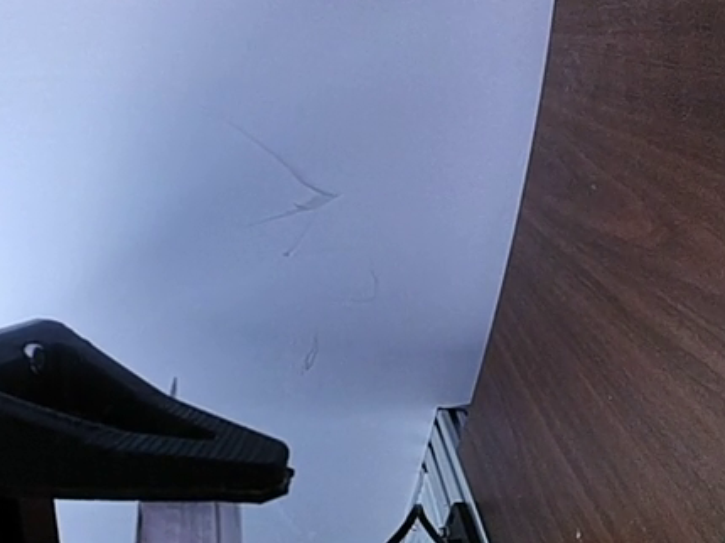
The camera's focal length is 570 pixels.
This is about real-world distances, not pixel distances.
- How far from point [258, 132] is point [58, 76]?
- about 178 mm
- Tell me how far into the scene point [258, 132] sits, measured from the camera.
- about 449 mm
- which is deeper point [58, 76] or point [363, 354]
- point [363, 354]
